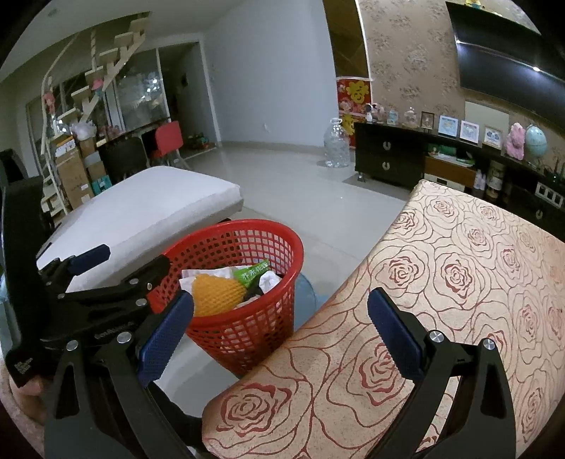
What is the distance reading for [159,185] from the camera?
69.4 centimetres

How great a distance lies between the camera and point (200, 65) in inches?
109.61

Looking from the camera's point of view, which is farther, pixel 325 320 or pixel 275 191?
pixel 275 191

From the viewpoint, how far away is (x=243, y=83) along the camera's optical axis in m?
2.432

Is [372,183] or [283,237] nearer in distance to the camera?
[283,237]

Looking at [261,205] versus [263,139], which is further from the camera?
[263,139]

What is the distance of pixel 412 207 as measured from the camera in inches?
16.44

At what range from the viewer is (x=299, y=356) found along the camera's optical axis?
0.681ft

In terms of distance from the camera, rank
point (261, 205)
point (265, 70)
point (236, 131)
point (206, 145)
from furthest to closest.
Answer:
point (206, 145) → point (236, 131) → point (265, 70) → point (261, 205)

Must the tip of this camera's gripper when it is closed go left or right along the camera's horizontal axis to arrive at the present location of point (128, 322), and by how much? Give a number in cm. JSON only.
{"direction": "left", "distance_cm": 9.2}

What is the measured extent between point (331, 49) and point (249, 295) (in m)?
2.146

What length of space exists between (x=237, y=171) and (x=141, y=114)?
2139mm

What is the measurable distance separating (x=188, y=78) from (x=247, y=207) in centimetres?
372.6

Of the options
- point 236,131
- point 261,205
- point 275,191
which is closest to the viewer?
point 261,205

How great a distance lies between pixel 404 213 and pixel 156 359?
0.465 m

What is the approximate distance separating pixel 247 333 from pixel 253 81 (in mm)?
2940

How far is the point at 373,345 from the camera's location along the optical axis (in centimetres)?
20.3

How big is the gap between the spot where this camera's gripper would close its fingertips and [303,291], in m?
0.312

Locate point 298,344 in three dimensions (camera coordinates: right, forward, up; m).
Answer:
(0.020, 0.221, -0.125)

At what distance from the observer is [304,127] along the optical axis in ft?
7.159

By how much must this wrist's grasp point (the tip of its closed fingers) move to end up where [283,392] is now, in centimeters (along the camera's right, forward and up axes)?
(0.2, 4.6, -12.3)

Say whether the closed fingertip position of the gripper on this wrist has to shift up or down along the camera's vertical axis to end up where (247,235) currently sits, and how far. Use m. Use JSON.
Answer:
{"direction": "up", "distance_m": 0.032}

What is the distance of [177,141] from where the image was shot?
213.0cm

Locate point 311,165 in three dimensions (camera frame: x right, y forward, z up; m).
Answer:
(0.285, 1.929, 0.615)

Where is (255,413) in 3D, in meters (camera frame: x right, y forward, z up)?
(-0.025, 0.156, -0.177)

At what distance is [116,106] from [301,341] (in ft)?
12.086

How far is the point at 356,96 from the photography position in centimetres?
152.7
